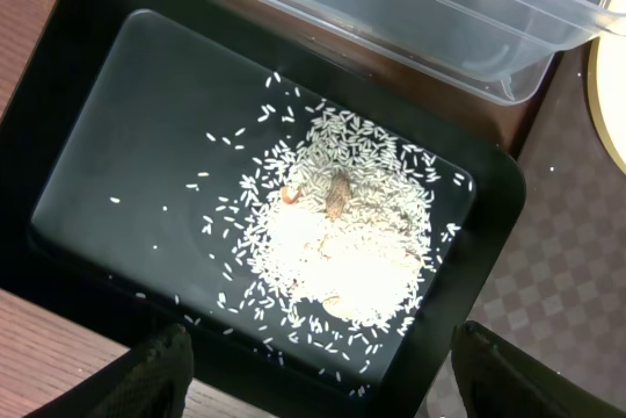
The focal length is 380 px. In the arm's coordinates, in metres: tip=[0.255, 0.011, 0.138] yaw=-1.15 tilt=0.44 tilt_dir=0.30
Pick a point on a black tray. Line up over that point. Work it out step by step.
Black tray: pixel (57, 280)
Going straight down, the gripper lands at: (304, 258)
Error right in the image ≈ -0.152 m
Error up in the image ≈ -0.013 m
Image right, in the arm's axes = (cos(yaw), sin(yaw)) = (cos(-1.15), sin(-1.15)) = (0.408, -0.913)
Image up, in the arm's axes = (-sin(yaw), cos(yaw)) = (0.913, 0.408)
Move = error right × image right + error up × image up = -0.152 × (0.408, -0.913) + (-0.013) × (0.913, 0.408) = (-0.074, 0.133) m
New position = tip + move = (0.255, 0.011) + (-0.074, 0.133) = (0.181, 0.144) m
Distance to move = √((-0.074)² + 0.133²) = 0.152 m
Lined up before moving (within 0.02 m)? 0.152 ≥ 0.02, so no
